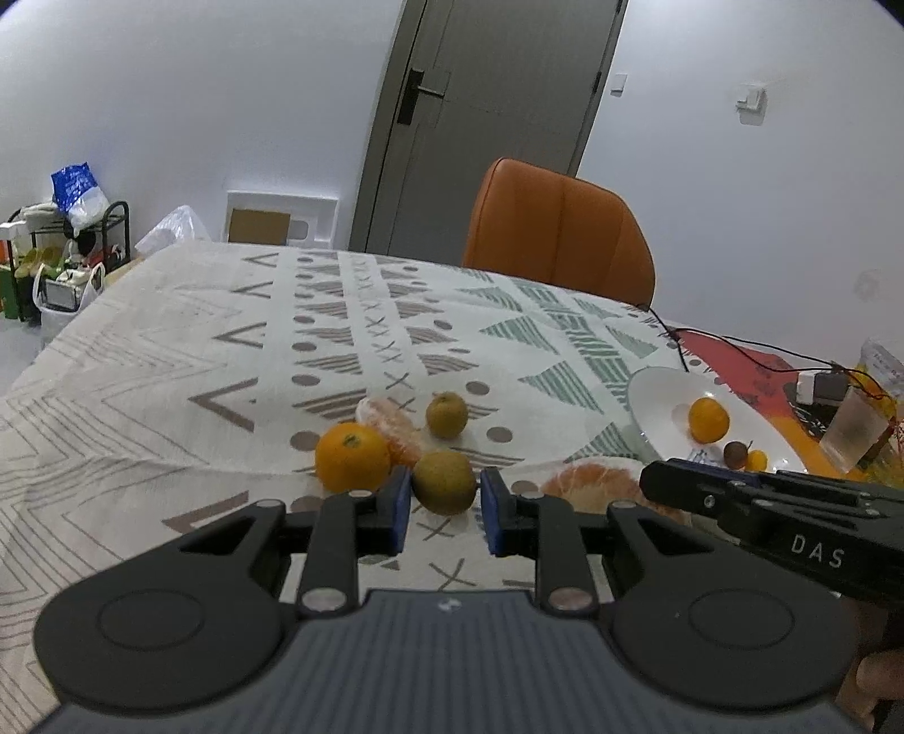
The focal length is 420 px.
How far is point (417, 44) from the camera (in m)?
1.23
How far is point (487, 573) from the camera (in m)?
0.19
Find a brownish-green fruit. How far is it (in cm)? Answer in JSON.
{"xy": [444, 477], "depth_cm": 13.7}
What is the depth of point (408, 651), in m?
0.05
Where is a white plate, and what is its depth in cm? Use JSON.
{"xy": [660, 393], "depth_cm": 33.8}
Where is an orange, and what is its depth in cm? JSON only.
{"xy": [350, 454], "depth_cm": 19.6}
